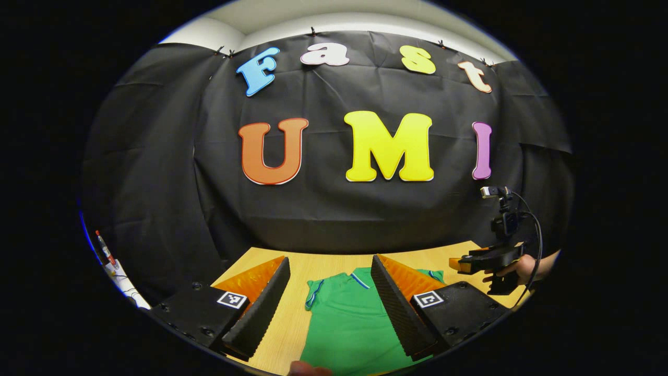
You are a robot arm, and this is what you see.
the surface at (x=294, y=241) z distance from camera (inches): 26
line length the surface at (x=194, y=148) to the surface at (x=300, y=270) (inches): 30
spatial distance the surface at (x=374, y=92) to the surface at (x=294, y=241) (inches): 30
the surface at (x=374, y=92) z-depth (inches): 21
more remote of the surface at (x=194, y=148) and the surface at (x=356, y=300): surface at (x=194, y=148)
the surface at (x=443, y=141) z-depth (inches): 21
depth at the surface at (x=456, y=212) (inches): 23
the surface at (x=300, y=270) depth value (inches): 21
